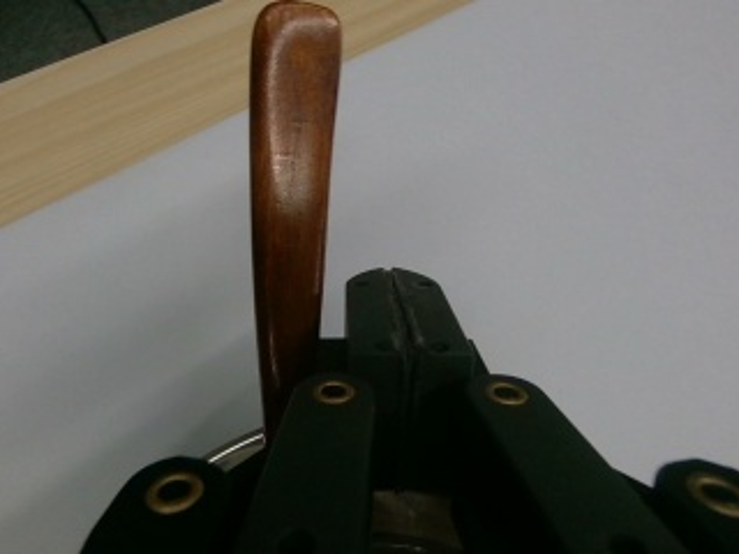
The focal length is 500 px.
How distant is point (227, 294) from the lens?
0.161m

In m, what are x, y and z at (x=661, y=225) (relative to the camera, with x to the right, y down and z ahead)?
(0.114, -0.020, 0.201)

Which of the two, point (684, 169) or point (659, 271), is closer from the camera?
point (659, 271)

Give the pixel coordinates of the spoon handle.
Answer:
[287,195]

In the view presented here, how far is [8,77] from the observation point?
3.512 ft

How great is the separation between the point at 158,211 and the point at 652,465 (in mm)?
179

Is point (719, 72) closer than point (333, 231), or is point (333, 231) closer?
point (333, 231)

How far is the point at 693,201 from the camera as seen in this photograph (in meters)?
0.209

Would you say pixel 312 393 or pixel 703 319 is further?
pixel 703 319

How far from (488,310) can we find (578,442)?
11.0 cm

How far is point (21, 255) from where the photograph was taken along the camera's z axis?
0.514 feet

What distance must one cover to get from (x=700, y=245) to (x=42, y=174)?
26.0cm

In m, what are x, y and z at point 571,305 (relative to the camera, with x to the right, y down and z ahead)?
(0.070, 0.010, 0.177)

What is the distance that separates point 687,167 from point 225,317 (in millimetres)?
199

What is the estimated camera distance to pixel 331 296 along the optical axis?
16.7 cm

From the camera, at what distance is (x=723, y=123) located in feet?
0.767

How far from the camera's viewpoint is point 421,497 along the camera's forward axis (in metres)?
0.084

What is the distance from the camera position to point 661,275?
0.189 meters
